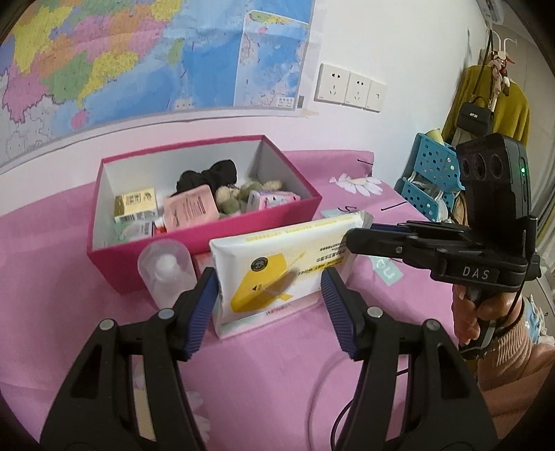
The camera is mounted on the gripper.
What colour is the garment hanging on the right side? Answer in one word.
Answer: Yellow
closest to cam between the blue rack at column 430, row 183 and the surface at column 286, row 308?
Answer: surface at column 286, row 308
farther from camera: the surface at column 232, row 141 or the open pink box at column 204, row 246?
Answer: surface at column 232, row 141
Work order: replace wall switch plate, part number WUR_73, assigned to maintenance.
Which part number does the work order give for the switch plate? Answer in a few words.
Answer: Part number WUR_73
The surface at column 198, row 241 or the surface at column 367, row 115: which one is nearer the camera?
Answer: surface at column 198, row 241
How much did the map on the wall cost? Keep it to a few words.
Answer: Can't tell from the photo.
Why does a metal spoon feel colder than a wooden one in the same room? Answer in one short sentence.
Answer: Metal conducts heat away from your hand faster than wood does.
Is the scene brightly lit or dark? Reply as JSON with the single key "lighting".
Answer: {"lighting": "bright"}
The surface at column 104, row 233 farther than the surface at column 343, row 222 by? (in cm) No need to be exact. Digits only.
Answer: 7
